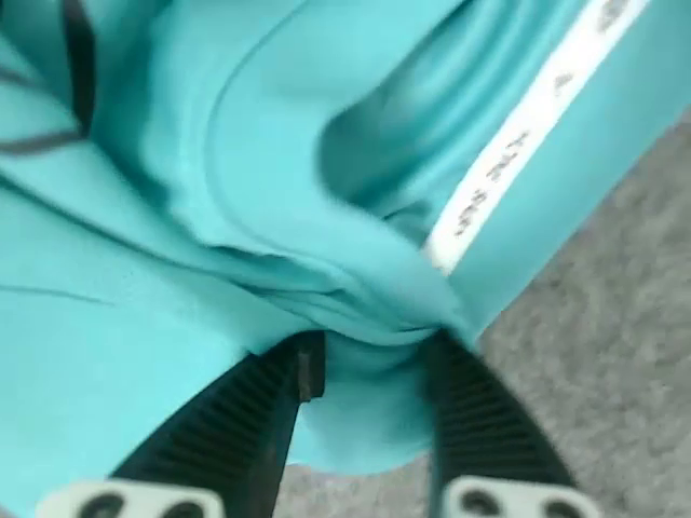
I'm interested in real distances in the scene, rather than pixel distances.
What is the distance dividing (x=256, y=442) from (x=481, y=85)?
3.12 inches

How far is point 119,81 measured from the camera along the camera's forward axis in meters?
0.094

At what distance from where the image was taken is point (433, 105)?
0.316 feet

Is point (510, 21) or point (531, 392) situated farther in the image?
point (531, 392)

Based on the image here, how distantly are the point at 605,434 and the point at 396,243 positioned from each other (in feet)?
0.305

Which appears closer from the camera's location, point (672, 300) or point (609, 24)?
point (609, 24)

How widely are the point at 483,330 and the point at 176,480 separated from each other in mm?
81

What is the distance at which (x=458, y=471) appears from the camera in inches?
3.22

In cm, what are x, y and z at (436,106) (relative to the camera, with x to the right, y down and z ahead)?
(1.6, -3.0, 9.6)

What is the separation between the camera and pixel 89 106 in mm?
97

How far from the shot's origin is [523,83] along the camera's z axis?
3.64 inches

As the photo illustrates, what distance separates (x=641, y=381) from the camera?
0.442 ft

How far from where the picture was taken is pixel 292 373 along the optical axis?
0.111 meters

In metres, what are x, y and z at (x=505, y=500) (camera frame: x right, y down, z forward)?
(0.022, 0.035, 0.072)

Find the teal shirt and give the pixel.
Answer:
[217,216]

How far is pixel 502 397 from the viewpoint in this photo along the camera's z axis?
98 mm

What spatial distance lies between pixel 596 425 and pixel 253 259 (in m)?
0.109
